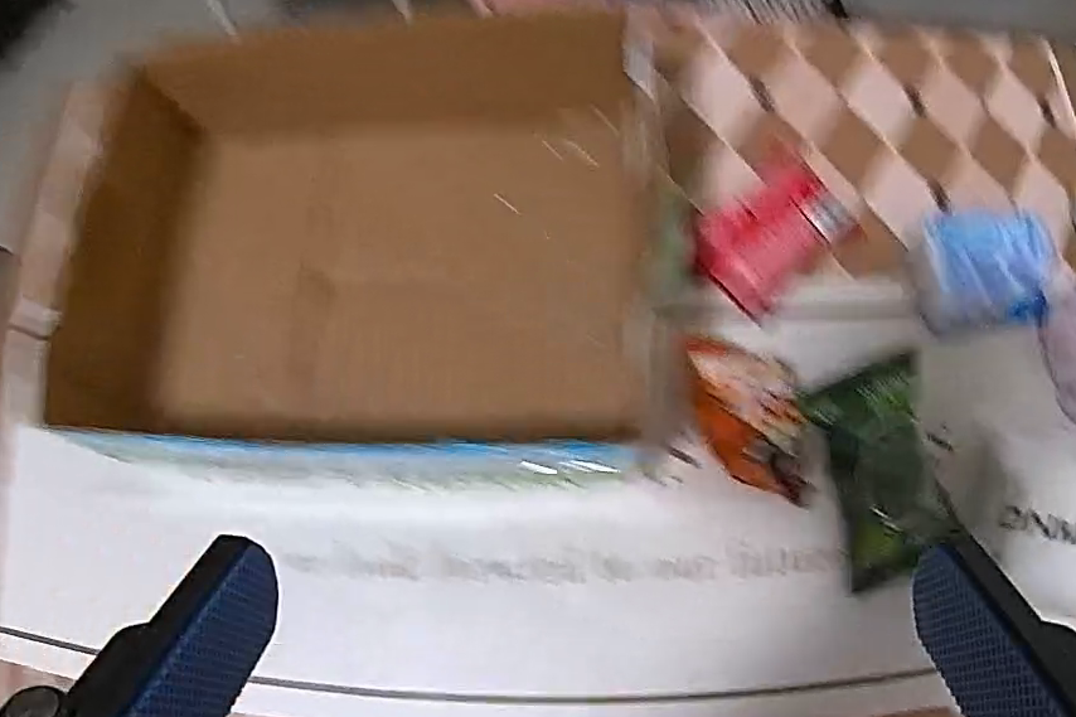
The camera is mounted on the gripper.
(1) What distance separates the red packet at column 765, row 237 from the camera?
Solution: Approximately 436 mm.
(2) How far does the green packet at column 891, row 499 lie from the point of view of this shot?
Solution: Approximately 383 mm.
(3) Please work out how wide the red packet at column 765, row 237 is.
Solution: Approximately 55 mm.
(4) Say how far the green packet at column 891, row 499 is from the red packet at column 765, row 237.
Solution: Approximately 164 mm.
